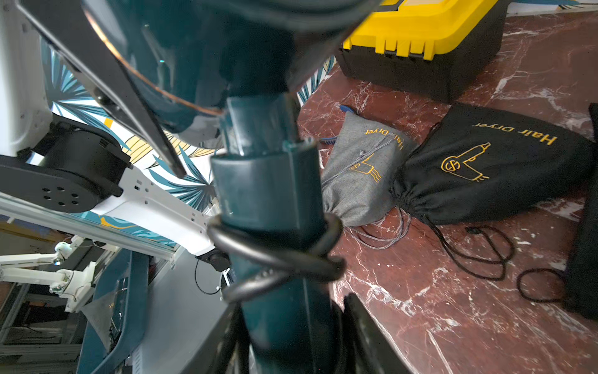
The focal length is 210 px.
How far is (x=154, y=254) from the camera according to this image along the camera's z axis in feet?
2.37

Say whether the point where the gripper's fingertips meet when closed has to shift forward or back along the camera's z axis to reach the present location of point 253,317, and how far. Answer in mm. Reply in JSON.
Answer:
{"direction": "back", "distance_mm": 21}

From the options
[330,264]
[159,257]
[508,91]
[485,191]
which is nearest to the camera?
[330,264]

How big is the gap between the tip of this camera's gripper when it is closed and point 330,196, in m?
0.31

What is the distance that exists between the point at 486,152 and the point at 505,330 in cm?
21.4

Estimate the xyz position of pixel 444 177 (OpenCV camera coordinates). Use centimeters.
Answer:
(22.2, -0.9, 30.9)

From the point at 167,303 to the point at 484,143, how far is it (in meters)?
0.86

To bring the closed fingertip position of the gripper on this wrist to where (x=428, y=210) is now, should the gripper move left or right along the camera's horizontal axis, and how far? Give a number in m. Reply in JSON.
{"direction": "right", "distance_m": 0.192}

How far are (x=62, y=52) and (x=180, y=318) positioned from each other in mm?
684

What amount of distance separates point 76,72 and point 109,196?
23.0 cm

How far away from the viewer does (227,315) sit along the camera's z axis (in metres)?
0.08

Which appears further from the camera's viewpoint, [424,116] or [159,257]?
[159,257]

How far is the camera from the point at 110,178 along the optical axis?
0.27 meters

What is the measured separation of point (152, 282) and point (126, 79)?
0.88 meters

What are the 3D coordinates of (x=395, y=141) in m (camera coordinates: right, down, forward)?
(0.188, -0.073, 0.387)

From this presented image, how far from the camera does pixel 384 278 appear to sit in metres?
0.36

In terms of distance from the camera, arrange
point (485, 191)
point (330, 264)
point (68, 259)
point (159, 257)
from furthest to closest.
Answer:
point (68, 259), point (159, 257), point (485, 191), point (330, 264)

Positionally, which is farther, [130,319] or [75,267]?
[75,267]

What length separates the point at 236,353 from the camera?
7.4 centimetres

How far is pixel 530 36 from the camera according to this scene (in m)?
0.40

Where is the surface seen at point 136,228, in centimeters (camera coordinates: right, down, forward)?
(-50.4, 13.3, 67.2)

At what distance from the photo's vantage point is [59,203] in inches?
9.96

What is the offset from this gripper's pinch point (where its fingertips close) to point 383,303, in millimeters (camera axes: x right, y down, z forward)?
(146, 131, 248)

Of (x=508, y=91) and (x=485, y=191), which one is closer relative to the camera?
(x=485, y=191)

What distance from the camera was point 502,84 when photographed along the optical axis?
388mm

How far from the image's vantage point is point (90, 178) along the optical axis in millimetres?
247

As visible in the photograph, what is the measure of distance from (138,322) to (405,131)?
34.87 inches
